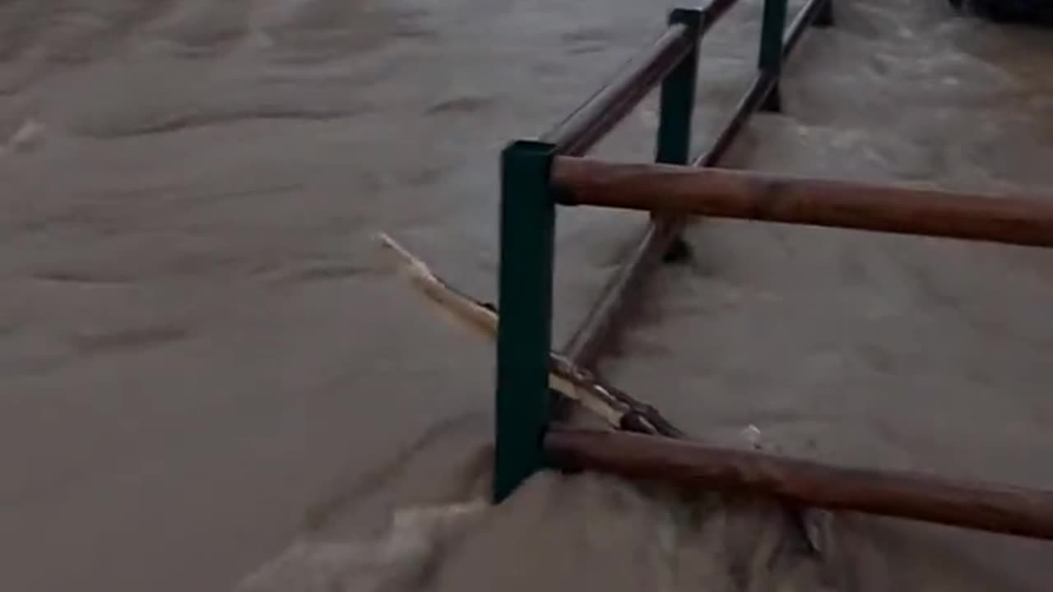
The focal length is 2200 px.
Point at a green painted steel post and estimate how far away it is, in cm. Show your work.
Position in the image: (525, 312)
Endpoints: (499, 501), (531, 141)
Apparent size = √((531 - 499)² + (501 - 141)²) = 361 px
Physical size ≈ 76.9 cm
Depth = focal length · physical size / apparent size = 2200 · 76.9 / 361 = 468.6 cm
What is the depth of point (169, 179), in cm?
662.9
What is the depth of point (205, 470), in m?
4.958
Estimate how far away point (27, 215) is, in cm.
629.0
